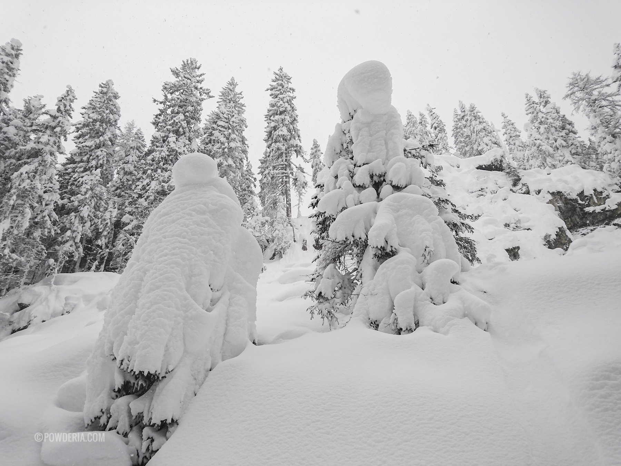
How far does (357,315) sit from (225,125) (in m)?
19.7

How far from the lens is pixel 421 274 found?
4711mm

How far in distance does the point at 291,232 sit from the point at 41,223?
16.5 m

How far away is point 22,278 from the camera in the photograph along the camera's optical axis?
17219 mm

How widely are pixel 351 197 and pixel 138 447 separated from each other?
4902 millimetres

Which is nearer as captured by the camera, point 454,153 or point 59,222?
point 59,222

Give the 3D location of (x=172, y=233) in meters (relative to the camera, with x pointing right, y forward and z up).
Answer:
(-1.91, 3.81, 0.00)

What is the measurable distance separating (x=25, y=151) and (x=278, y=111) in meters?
16.8

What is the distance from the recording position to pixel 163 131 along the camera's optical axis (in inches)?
661

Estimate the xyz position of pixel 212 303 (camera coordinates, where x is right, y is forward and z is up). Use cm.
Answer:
(-135, 379, -98)

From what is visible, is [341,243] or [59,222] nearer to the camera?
[341,243]

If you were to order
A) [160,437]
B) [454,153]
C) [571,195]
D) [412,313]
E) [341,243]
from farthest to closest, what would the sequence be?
[454,153]
[571,195]
[341,243]
[412,313]
[160,437]

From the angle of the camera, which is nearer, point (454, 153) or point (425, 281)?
point (425, 281)

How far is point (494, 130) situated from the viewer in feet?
117

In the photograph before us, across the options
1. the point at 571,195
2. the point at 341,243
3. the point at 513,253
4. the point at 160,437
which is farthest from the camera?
the point at 571,195

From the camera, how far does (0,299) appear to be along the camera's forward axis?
1545 cm

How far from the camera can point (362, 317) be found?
15.8ft

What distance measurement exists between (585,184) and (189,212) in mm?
25538

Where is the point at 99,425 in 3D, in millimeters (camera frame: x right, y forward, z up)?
(-2174, 2834, -1982)

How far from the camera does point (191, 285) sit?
11.6 feet

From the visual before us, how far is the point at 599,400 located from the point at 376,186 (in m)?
4.72

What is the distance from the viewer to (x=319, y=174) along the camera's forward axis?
6.91 m

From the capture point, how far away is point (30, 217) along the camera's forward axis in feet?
53.6
